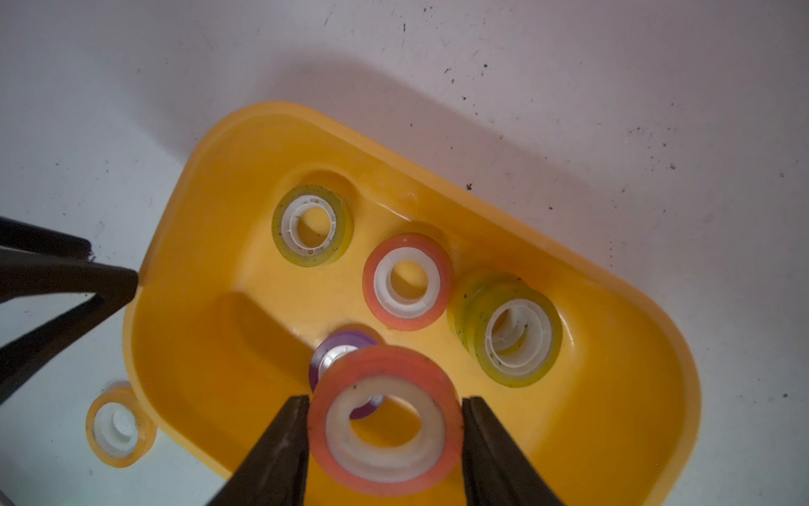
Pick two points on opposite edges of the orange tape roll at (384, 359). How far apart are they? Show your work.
Physical size ≈ 4.7 cm
Edge pixels: (308, 421), (462, 421)
Size in the image = 462 − 308 = 154 px
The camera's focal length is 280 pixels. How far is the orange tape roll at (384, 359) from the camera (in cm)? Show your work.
Distance = focal length × physical size / size in the image = 280 × 4.7 / 154 = 8.5 cm
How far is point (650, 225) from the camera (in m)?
0.169
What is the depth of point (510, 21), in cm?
17.7
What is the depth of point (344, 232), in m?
0.175
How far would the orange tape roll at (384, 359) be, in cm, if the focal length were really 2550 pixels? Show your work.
Distance = focal length × physical size / size in the image = 2550 × 4.7 / 154 = 77.8 cm
